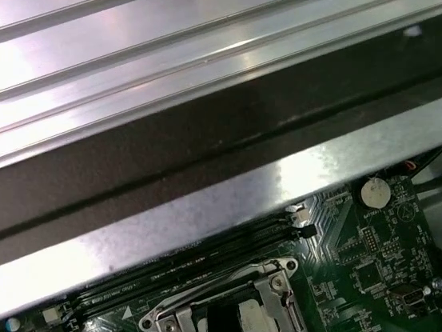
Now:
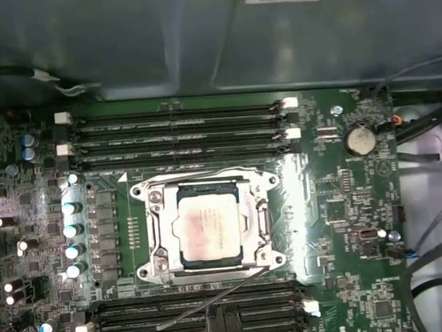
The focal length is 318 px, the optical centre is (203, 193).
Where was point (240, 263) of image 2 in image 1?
out of view
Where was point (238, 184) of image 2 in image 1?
[256, 284]
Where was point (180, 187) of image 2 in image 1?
[193, 307]
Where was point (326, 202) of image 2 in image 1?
[355, 269]
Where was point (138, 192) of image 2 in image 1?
[148, 324]
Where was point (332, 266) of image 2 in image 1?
out of view
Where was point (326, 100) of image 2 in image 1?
hidden
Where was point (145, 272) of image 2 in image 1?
out of view
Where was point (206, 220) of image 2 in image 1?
out of view
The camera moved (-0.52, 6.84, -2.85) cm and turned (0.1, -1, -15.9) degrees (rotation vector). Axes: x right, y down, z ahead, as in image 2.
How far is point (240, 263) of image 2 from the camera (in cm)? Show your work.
Match in image 1: out of view, so can't triangulate
Depth ≈ 21.7 cm
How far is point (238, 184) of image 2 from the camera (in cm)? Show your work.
Match in image 1: (256, 284)
Lens distortion: small
Without the rotation = (256, 284) rotated by (-0.1, 1, 15.9) degrees = (235, 297)
Shift in y = 297 - 184 = 113 px
Pixels from centre = 297 - 193 = 104 px
Depth = (focal length × move down - pixels from centre × move ahead) / shift = (318 × 6.84 - 104 × (-2.85)) / 113 = (2175.12 - (-296.4)) / 113 = 2471.52 / 113 = 21.9 cm
